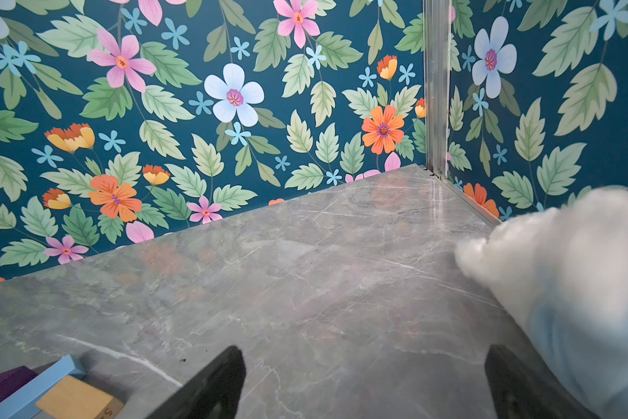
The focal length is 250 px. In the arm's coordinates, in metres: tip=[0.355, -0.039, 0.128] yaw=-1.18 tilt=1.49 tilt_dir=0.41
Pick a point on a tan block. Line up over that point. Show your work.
Tan block: pixel (81, 406)
Where the gripper would land: below the picture
Error right in the picture ~ -0.261 m
Error up in the picture ~ 0.049 m
Picture right, in the arm's axes = (cos(yaw), sin(yaw)) = (cos(-1.18), sin(-1.18)) = (0.381, -0.925)
Picture up, in the arm's axes = (-sin(yaw), cos(yaw)) = (0.925, 0.381)
Move = error right * picture right + error up * picture up = -0.261 * (0.381, -0.925) + 0.049 * (0.925, 0.381) = (-0.054, 0.260) m
Goal = tip + move = (0.355, -0.039) + (-0.054, 0.260) = (0.301, 0.221) m
Distance to move = sqrt((-0.054)**2 + 0.260**2) = 0.266 m
Lined up already (within 0.02 m)? 0.266 >= 0.02, so no
